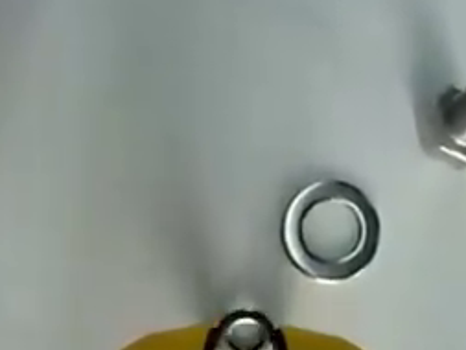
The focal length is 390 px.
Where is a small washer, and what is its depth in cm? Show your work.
Location: (350, 262)
Edges: (330, 181), (330, 280)
Span in the image = 280 − 181 = 99 px
True span ≈ 3.5 cm
Distance from the camera = focal length × true span ÷ span in the image = 390 × 3.5 ÷ 99 = 13.8 cm
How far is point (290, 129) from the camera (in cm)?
14.3
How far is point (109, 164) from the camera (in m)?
0.139
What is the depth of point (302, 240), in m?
0.129
